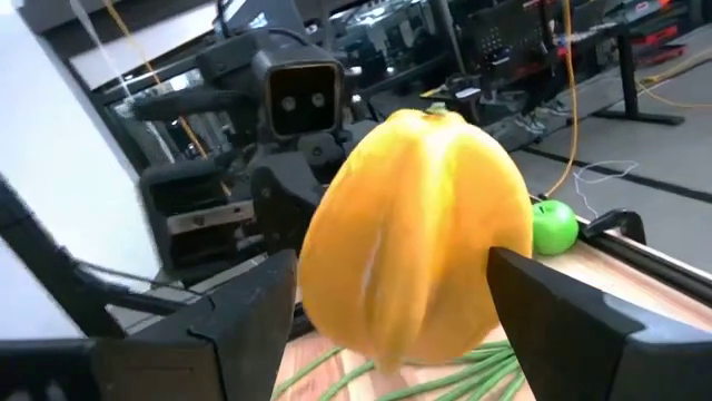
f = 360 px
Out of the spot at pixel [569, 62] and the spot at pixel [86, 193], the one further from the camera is the spot at pixel [86, 193].
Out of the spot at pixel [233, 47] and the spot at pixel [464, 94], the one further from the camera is the spot at pixel [464, 94].
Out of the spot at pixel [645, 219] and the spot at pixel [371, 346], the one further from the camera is the spot at pixel [645, 219].
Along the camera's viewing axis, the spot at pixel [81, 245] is 8.3 feet out.
